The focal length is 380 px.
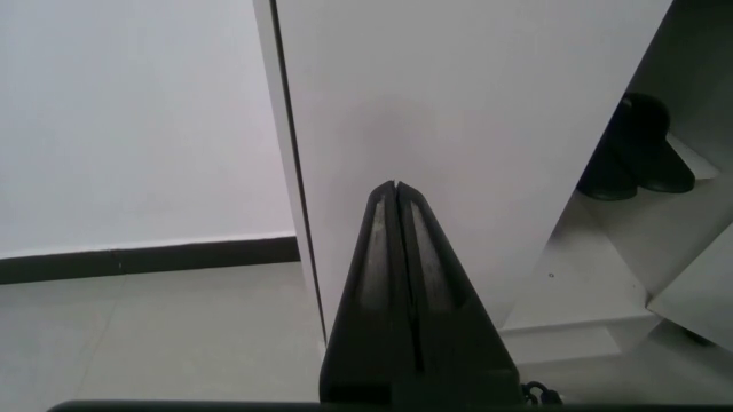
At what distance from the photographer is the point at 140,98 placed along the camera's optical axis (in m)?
0.486

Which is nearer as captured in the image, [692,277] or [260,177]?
[692,277]

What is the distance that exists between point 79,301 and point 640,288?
92.4cm

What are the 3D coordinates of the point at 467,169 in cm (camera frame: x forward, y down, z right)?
(27.7, -3.0, 7.7)

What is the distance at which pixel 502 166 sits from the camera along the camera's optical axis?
281 mm

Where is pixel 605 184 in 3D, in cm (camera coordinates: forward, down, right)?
(37.9, -2.7, 24.6)

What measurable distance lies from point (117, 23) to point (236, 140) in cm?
18.9

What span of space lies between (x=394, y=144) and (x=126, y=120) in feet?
1.424

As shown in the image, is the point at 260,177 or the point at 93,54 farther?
the point at 260,177

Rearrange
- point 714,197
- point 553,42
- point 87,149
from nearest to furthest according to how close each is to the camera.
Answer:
point 553,42
point 714,197
point 87,149

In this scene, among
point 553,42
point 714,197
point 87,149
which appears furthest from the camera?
point 87,149

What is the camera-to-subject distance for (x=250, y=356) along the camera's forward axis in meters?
0.607

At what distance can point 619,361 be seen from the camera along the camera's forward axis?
0.611 metres

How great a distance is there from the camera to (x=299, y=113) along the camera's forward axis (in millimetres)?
223

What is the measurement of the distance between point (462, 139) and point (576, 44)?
85mm

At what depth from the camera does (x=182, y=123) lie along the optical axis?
1.693 feet

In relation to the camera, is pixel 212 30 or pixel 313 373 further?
pixel 313 373

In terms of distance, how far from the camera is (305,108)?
22.1 centimetres

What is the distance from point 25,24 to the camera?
0.416 m

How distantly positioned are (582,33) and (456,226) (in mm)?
164

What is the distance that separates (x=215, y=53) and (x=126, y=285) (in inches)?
19.06

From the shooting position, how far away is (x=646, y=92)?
0.510 m

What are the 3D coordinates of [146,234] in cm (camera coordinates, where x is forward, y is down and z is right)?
(65.8, 4.0, -38.3)
